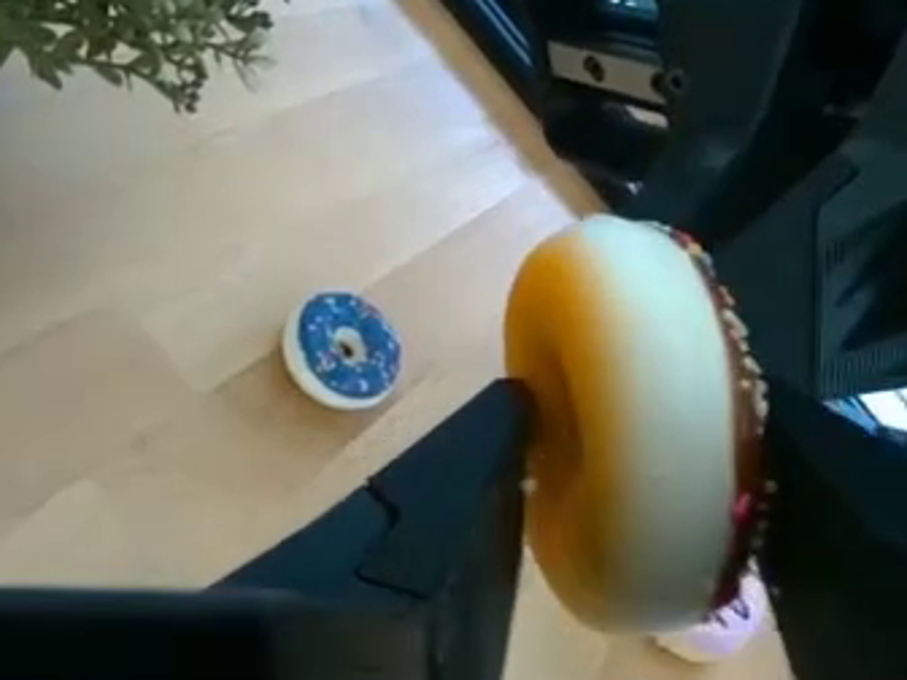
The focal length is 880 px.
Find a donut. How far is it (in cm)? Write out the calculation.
Position in the image: (630, 360)
Endpoints: (615, 219), (667, 629)
Span in pixels = sqrt((667 - 615)^2 + (629 - 219)^2) = 413 px
Real span ≈ 4.4 cm
Depth = focal length * real span / span in pixels = 880 * 4.4 / 413 = 9.4 cm
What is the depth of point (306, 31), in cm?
45.9
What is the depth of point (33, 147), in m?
0.32
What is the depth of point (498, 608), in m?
0.09
